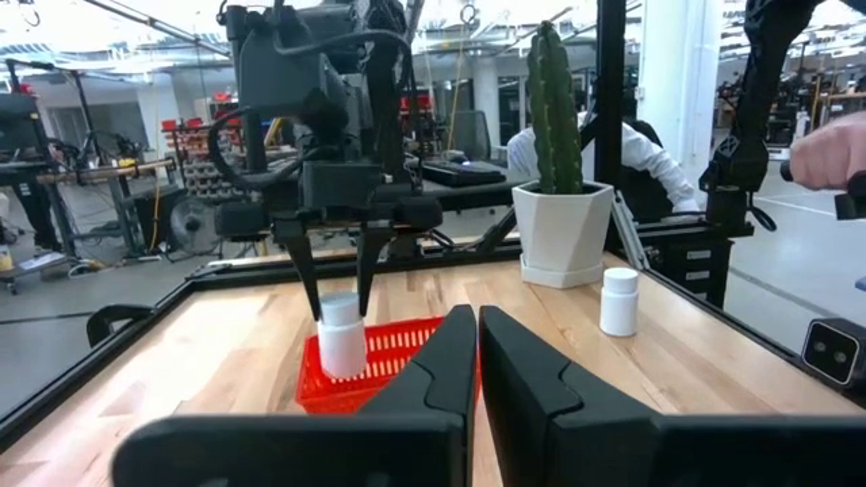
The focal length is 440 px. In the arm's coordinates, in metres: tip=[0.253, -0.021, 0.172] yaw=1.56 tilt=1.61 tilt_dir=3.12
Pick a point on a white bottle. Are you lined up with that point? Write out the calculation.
White bottle: at (341, 340)
Going straight down, the gripper lands: below the picture
Gap right in the picture ≈ -0.096 m
Gap up in the picture ≈ 0.219 m
Picture right, in the arm's axes = (cos(yaw), sin(yaw)) = (cos(1.56), sin(1.56)) = (0.011, 1.000)
Picture up, in the arm's axes = (-sin(yaw), cos(yaw)) = (-1.000, 0.011)
Move = gap right × picture right + gap up × picture up = -0.096 × (0.011, 1.000) + 0.219 × (-1.000, 0.011) = (-0.220, -0.094) m
Goal = tip + move = (0.253, -0.021) + (-0.220, -0.094) = (0.033, -0.115) m
Length of the move = √((-0.220)² + (-0.094)²) = 0.239 m
Lined up (within 0.02 m)? 0.239 ≥ 0.02, so no
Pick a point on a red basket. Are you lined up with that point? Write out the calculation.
Red basket: at (393, 340)
Going straight down, the gripper lands: below the picture
Gap right in the picture ≈ -0.064 m
Gap up in the picture ≈ 0.285 m
Picture right, in the arm's axes = (cos(yaw), sin(yaw)) = (cos(1.56), sin(1.56)) = (0.011, 1.000)
Picture up, in the arm's axes = (-sin(yaw), cos(yaw)) = (-1.000, 0.011)
Move = gap right × picture right + gap up × picture up = -0.064 × (0.011, 1.000) + 0.285 × (-1.000, 0.011) = (-0.286, -0.061) m
Goal = tip + move = (0.253, -0.021) + (-0.286, -0.061) = (-0.033, -0.082) m
Length of the move = √((-0.286)² + (-0.061)²) = 0.292 m
Lined up (within 0.02 m)? 0.292 ≥ 0.02, so no
